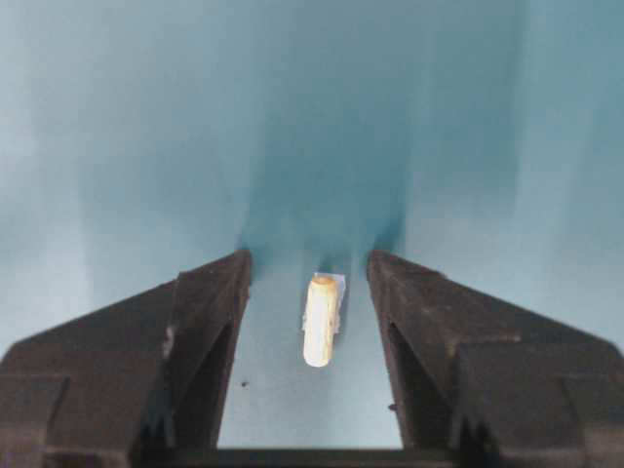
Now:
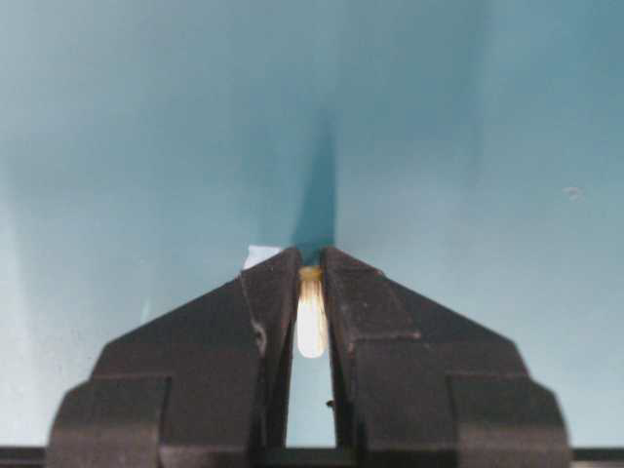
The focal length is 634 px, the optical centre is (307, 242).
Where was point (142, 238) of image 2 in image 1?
[191, 250]
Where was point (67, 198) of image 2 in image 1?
[118, 210]
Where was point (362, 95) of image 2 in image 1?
[416, 107]
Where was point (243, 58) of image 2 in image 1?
[296, 70]
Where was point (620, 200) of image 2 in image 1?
out of view
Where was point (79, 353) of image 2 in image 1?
hidden
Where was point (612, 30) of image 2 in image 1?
out of view
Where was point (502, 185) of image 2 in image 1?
[559, 201]
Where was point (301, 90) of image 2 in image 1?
[354, 102]
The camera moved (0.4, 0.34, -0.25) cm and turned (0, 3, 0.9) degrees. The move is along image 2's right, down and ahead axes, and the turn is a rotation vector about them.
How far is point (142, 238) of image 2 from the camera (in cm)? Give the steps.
Same point in image 1: (191, 250)
Lens distortion: small
Corrected for the turn = (191, 250) rotated by (0, -3, -0.9) degrees = (156, 252)
Shift in x = 156 − 142 = 14 px
Pixels from centre = 156 − 307 = -151 px
Depth = (focal length × move right − pixels from centre × move ahead) ÷ shift = (634 × 0.4 − (-151) × (-0.25)) ÷ 14 = (253.6 − 37.75) ÷ 14 = 215.85 ÷ 14 = 15.4 cm
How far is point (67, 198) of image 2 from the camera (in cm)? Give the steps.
Same point in image 1: (118, 210)
Lens distortion: small
Corrected for the turn = (118, 210) rotated by (0, -3, -0.9) degrees = (81, 213)
Shift in y = 213 − 198 = 15 px
Pixels from centre = 213 − 242 = -29 px
Depth = (focal length × move down − pixels from centre × move ahead) ÷ shift = (634 × 0.34 − (-29) × (-0.25)) ÷ 15 = (215.56 − 7.25) ÷ 15 = 208.31 ÷ 15 = 13.9 cm
